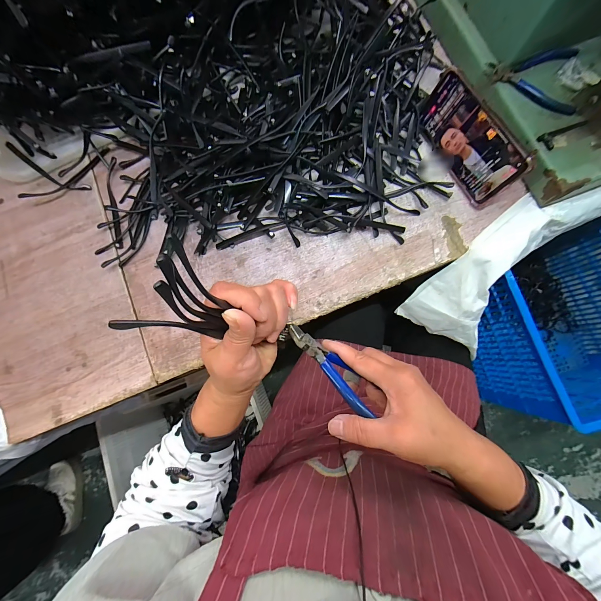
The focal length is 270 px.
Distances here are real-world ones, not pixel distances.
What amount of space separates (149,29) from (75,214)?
26.9 centimetres

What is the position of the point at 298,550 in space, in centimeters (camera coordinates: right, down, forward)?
(-0.1, 16.7, 18.2)

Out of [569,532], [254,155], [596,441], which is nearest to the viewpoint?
[569,532]

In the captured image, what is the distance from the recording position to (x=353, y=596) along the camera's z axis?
167 mm

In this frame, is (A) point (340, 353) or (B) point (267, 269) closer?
(A) point (340, 353)

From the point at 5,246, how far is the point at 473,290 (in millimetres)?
681

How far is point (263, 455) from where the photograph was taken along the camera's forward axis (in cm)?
39.7

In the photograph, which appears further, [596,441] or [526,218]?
[596,441]

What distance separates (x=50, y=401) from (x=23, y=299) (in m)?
0.153

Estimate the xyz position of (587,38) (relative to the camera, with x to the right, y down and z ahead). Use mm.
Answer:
(389, -354, 371)

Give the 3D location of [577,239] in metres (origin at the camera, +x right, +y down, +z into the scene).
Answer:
(0.973, -0.215, 0.960)

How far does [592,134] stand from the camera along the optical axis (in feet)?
1.140

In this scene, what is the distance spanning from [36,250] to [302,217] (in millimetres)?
386

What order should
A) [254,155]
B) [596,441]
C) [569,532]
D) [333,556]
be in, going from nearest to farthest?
[333,556]
[569,532]
[254,155]
[596,441]

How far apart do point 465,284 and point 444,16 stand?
41.8 centimetres

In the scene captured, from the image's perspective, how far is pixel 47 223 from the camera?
0.405m

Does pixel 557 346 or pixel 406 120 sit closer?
pixel 406 120

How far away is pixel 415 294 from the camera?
41.6 centimetres

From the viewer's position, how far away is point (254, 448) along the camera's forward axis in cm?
41.8

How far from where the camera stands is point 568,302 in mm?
1054

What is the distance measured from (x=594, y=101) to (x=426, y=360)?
0.401 m

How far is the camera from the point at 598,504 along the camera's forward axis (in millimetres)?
929

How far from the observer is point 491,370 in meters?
0.887
